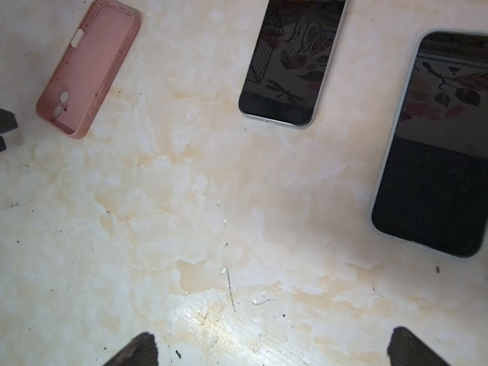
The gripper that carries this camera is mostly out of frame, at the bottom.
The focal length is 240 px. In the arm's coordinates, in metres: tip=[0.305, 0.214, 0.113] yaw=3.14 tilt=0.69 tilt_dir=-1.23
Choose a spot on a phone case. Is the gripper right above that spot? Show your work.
Phone case: pixel (72, 97)
Spot straight below the gripper: (303, 296)
Offset right in the picture: about -0.265 m
Offset up in the picture: about 0.201 m
Picture right, in the arm's axes = (cos(yaw), sin(yaw)) = (cos(3.14), sin(3.14)) = (-1.000, 0.002)
Picture up, in the arm's axes = (-sin(yaw), cos(yaw)) = (-0.002, -1.000)
Move = offset right * picture right + offset up * picture up = -0.265 * (-1.000, 0.002) + 0.201 * (-0.002, -1.000) = (0.265, -0.202) m
New position = tip + move = (0.305, 0.214) + (0.265, -0.202) = (0.570, 0.012) m
Distance to move = sqrt(0.265^2 + (-0.202)^2) = 0.333 m
Lined up (within 0.02 m)? 0.333 >= 0.02, so no
